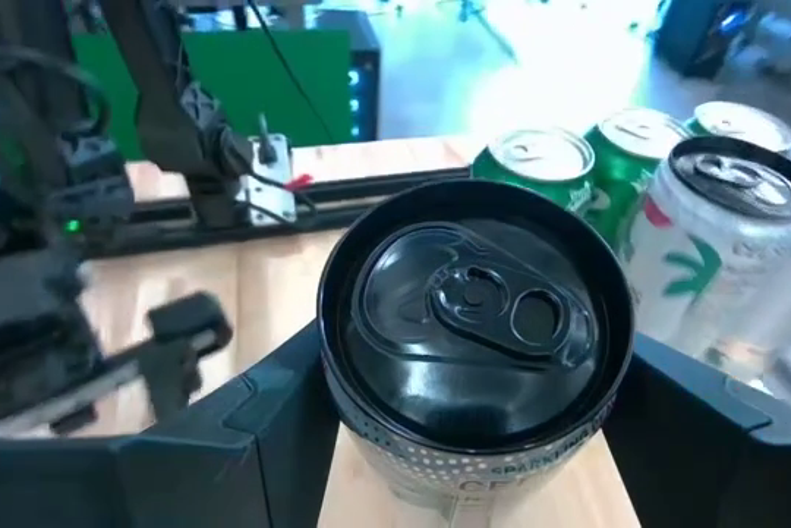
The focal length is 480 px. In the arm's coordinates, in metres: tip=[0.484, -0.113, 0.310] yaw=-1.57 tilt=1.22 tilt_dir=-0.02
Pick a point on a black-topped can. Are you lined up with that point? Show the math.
Black-topped can: pixel (475, 310)
Spot straight below the gripper: (478, 346)
Error right in the picture ≈ -0.005 m
Error up in the picture ≈ -0.013 m, after correcting for the viewing angle (in raw pixels, the point is above the landing spot)
Picture right, in the arm's axes = (cos(yaw), sin(yaw)) = (cos(-1.57), sin(-1.57)) = (0.001, -1.000)
Picture up, in the arm's axes = (-sin(yaw), cos(yaw)) = (1.000, 0.001)
Move = error right · picture right + error up · picture up = -0.005 · (0.001, -1.000) + (-0.013) · (1.000, 0.001) = (-0.013, 0.005) m
Target = tip + move = (0.484, -0.113) + (-0.013, 0.005) = (0.471, -0.108) m
Distance to move = √((-0.013)² + 0.005²) = 0.014 m
Lined up (within 0.02 m)? 0.014 < 0.02, so yes
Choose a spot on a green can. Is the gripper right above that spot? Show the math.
Green can: pixel (538, 159)
Spot straight below the gripper: (478, 346)
Error right in the picture ≈ 0.042 m
Error up in the picture ≈ 0.143 m
Picture right, in the arm's axes = (cos(yaw), sin(yaw)) = (cos(-1.57), sin(-1.57)) = (0.001, -1.000)
Picture up, in the arm's axes = (-sin(yaw), cos(yaw)) = (1.000, 0.001)
Move = error right · picture right + error up · picture up = 0.042 · (0.001, -1.000) + 0.143 · (1.000, 0.001) = (0.143, -0.042) m
Target = tip + move = (0.484, -0.113) + (0.143, -0.042) = (0.627, -0.155) m
Distance to move = √(0.143² + (-0.042)²) = 0.149 m
Lined up (within 0.02 m)? 0.149 ≥ 0.02, so no
